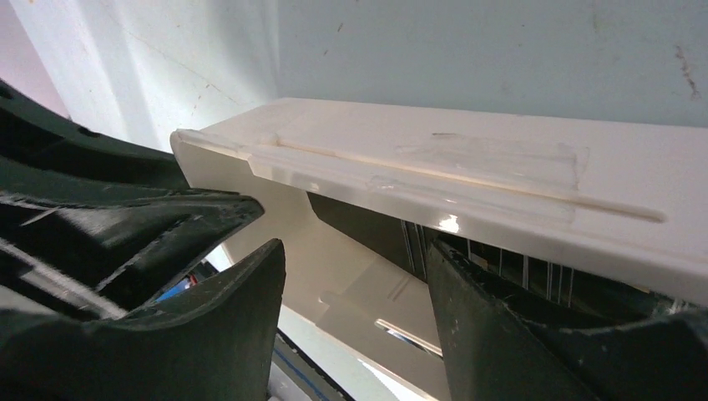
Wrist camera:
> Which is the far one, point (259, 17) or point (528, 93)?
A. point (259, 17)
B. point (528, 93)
A. point (259, 17)
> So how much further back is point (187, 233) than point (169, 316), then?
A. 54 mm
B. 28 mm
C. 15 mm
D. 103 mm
D. 103 mm
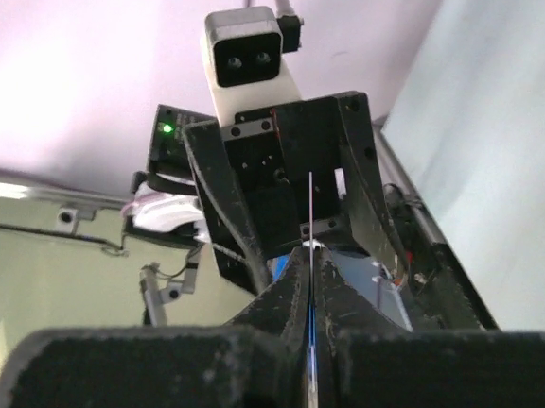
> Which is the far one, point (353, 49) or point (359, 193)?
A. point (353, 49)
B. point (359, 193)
A. point (353, 49)
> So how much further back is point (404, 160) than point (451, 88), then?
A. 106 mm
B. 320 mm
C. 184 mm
A. 106 mm
